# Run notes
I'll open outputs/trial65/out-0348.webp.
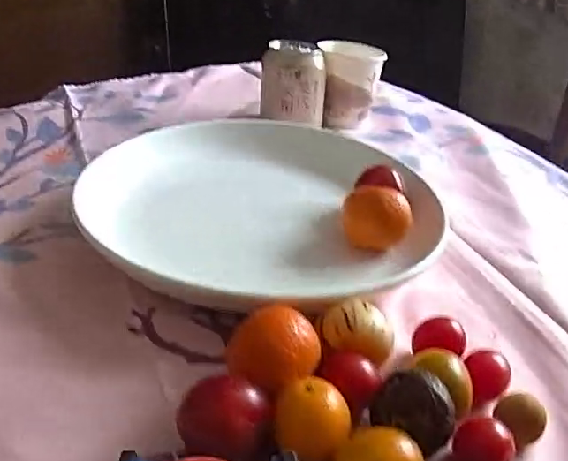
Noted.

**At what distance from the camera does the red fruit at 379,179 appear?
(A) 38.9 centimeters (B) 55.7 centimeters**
(A)

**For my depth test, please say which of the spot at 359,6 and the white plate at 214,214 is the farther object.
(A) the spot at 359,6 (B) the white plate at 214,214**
(A)

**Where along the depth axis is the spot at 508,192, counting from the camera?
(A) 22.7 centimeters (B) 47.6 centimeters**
(B)

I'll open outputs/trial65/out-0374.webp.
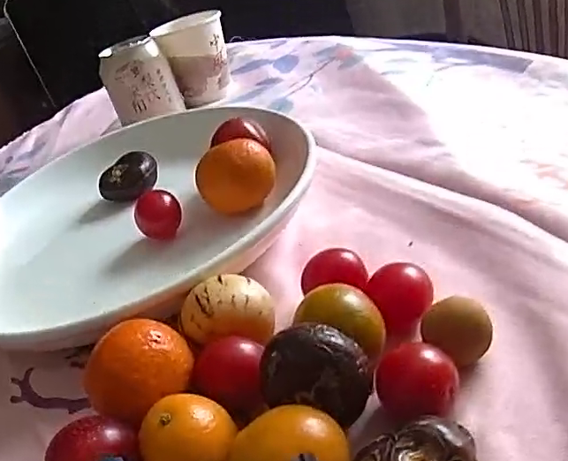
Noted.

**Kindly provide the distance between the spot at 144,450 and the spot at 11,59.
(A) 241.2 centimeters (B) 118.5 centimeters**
(B)

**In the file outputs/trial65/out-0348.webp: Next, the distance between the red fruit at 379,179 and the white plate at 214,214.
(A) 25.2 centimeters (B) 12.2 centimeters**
(B)

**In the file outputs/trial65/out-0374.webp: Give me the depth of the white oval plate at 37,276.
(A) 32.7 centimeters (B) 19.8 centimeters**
(A)

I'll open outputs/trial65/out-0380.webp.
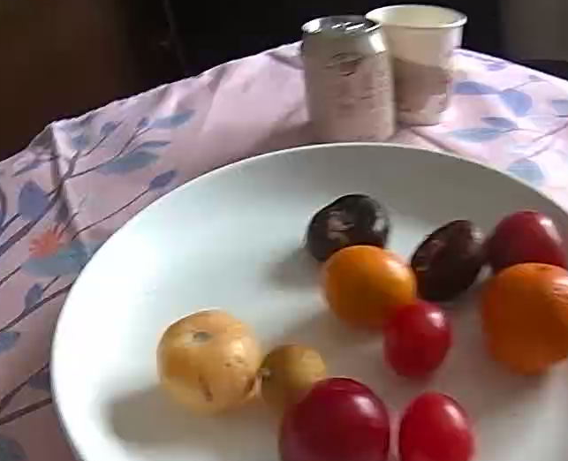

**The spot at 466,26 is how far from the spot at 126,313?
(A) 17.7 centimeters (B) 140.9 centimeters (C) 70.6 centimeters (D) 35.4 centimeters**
(B)

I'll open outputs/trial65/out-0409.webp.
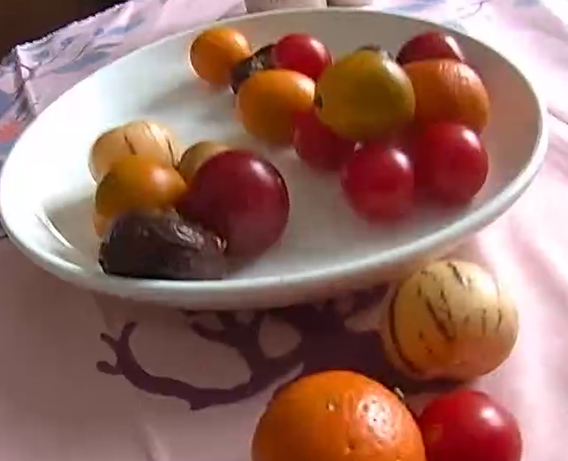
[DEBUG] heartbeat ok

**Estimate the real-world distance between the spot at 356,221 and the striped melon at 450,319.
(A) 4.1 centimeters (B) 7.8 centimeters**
(B)

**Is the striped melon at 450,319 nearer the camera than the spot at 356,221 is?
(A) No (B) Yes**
(B)

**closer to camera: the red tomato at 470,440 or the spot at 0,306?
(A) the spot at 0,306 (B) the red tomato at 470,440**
(B)

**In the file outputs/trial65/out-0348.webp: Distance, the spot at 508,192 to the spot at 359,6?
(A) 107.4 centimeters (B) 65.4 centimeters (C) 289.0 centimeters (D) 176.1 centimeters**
(A)

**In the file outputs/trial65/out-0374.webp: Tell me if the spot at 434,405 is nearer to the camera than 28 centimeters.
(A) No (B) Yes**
(B)

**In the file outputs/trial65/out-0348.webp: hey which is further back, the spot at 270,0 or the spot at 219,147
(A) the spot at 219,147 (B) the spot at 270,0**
(B)

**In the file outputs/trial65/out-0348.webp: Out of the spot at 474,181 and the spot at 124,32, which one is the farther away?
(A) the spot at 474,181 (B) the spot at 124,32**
(B)

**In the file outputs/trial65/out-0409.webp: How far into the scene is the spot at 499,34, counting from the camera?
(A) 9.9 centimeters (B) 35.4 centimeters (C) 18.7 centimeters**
(B)

